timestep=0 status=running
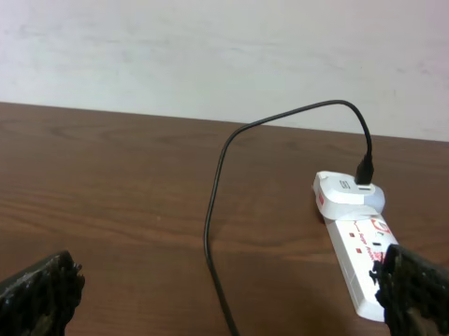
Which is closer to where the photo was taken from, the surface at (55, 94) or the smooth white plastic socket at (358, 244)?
I'd say the smooth white plastic socket at (358, 244).
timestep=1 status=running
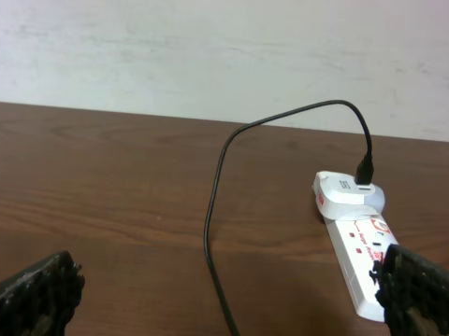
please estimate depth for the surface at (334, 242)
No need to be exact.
Somewhere near 13 inches.
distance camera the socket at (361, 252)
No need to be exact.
About 11 inches.
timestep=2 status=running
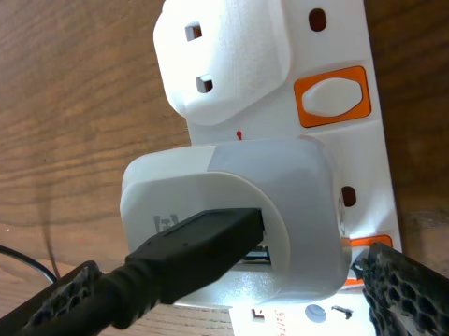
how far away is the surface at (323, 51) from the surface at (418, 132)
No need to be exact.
Close to 2 inches.
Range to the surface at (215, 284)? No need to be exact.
Somewhere near 3 inches.
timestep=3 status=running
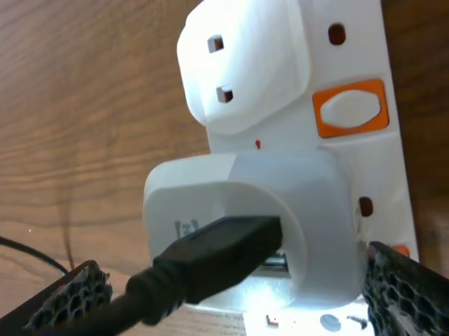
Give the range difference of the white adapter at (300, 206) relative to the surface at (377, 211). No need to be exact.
Something like -1 inch.
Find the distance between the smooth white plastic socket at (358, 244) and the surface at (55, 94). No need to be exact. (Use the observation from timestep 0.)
Best guess: 24 inches.
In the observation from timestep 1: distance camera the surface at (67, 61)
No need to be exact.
About 22 inches from the camera.
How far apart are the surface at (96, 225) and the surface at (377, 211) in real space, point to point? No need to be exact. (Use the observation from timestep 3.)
Straight line: 7 inches.
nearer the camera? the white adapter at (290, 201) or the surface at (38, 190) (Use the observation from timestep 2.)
The white adapter at (290, 201) is in front.
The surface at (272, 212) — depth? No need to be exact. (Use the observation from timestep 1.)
The depth is 15 inches.
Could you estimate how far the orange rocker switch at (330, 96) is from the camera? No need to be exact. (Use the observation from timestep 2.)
Estimated at 4 inches.
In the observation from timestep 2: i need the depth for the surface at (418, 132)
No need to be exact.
About 4 inches.
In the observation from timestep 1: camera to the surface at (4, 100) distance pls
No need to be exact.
The surface at (4, 100) sits about 24 inches away.
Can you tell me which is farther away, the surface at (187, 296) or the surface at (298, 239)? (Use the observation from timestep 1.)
It's the surface at (298, 239).
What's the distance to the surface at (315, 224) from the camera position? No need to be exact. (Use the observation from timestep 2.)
About 3 inches from the camera.
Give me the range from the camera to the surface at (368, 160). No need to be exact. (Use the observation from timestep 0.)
Around 13 inches.
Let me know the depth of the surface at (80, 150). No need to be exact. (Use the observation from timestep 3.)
8 inches from the camera.
